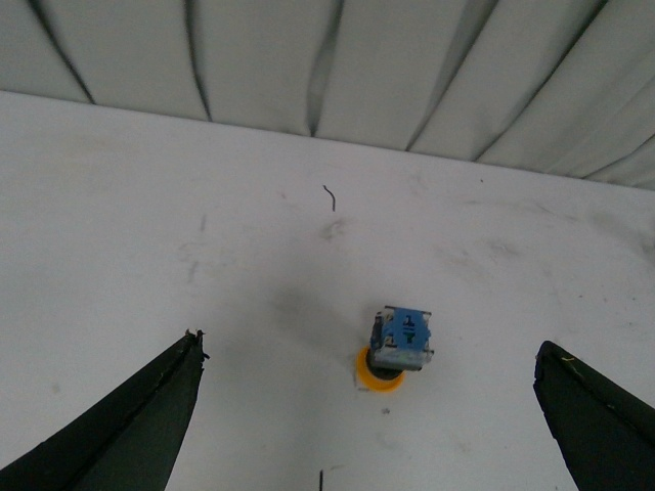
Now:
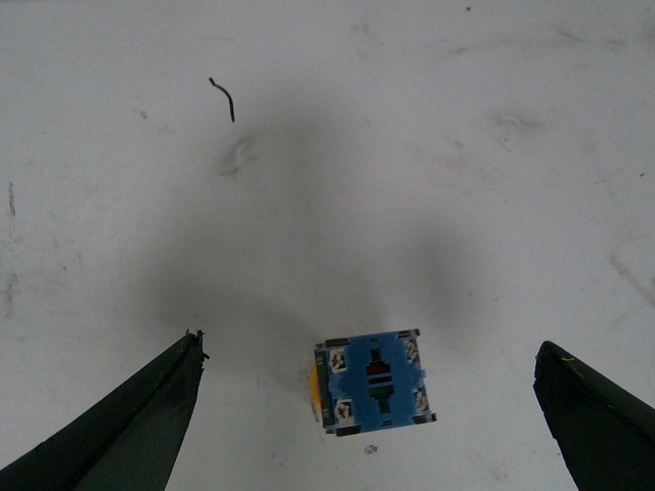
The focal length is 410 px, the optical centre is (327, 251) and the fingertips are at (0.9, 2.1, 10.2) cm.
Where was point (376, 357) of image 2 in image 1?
[408, 319]
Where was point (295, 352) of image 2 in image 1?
[348, 343]
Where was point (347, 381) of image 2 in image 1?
[393, 325]
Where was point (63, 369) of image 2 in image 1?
[213, 318]
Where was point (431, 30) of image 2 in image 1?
[457, 187]
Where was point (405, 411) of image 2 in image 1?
[419, 345]
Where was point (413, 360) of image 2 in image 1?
[426, 325]
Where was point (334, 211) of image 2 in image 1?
[384, 271]
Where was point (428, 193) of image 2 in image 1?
[443, 275]
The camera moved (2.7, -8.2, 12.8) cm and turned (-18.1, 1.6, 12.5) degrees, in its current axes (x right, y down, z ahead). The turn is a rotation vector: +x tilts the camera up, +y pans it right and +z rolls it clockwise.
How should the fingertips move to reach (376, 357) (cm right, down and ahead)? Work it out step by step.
Match in image 1: (408, 319)
Lens distortion: small
With the camera's turn undone = (408, 319) rotated by (18.1, -1.6, -12.5) degrees = (395, 171)
Disparity in y = 171 - 357 = -186 px
Pixels from centre = 171 - 251 = -80 px
Depth = (focal length · move down - pixels from centre · move ahead) / disparity = (410 · (-8.2) - (-80) · 12.8) / (-186) = (-3362 - (-1024)) / (-186) = -2338 / (-186) = 12.6 cm
Right of the camera = (x - centre x) · depth / focal length = (376 - 327) · 12.6 / 410 = 1.5 cm
Down from the camera = (y - centre y) · depth / focal length = (357 - 251) · 12.6 / 410 = 3.3 cm
Offset = (right, down, depth) - fingertips = (1.5, 3.3, 12.6) - (0.9, 2.1, 10.2) = (0.6, 1.2, 2.4) cm
Is that point where the fingertips would close? no
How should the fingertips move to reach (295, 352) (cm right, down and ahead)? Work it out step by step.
Match in image 1: (348, 343)
Lens distortion: small
With the camera's turn undone = (348, 343) rotated by (18.1, -1.6, -12.5) degrees = (341, 207)
Disparity in y = 207 - 352 = -145 px
Pixels from centre = 207 - 251 = -44 px
Depth = (focal length · move down - pixels from centre · move ahead) / disparity = (410 · (-8.2) - (-44) · 12.8) / (-145) = (-3362 - (-563.2)) / (-145) = -2798.8 / (-145) = 19.3 cm
Right of the camera = (x - centre x) · depth / focal length = (295 - 327) · 19.3 / 410 = -1.5 cm
Down from the camera = (y - centre y) · depth / focal length = (352 - 251) · 19.3 / 410 = 4.8 cm
Offset = (right, down, depth) - fingertips = (-1.5, 4.8, 19.3) - (0.9, 2.1, 10.2) = (-2.4, 2.7, 9.1) cm
Is that point where the fingertips would close? no
